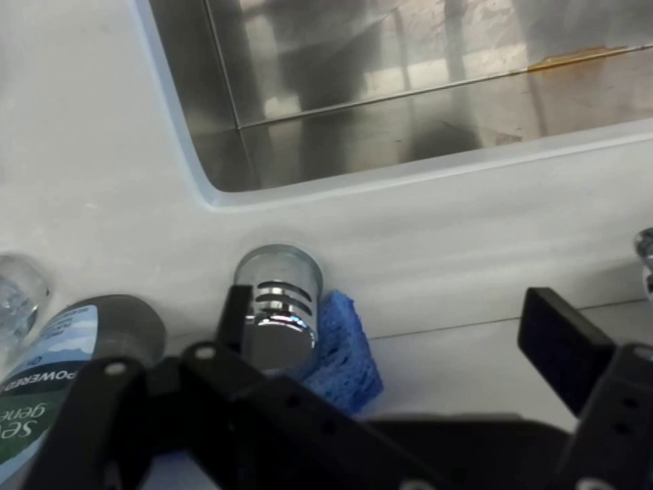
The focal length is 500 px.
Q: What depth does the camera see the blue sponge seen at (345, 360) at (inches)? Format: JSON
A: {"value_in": 9}
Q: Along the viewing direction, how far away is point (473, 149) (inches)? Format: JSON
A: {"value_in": 10}
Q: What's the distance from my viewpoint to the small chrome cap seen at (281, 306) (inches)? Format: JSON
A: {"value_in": 8}
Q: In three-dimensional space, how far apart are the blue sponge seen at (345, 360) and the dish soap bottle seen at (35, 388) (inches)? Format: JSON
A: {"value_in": 5}
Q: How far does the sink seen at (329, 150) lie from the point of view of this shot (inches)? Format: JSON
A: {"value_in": 12}
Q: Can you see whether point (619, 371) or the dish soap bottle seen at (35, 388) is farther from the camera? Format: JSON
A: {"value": "dish soap bottle seen at (35, 388)"}
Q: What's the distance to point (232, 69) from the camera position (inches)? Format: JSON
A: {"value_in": 15}
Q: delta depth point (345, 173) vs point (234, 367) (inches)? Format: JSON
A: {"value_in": 6}
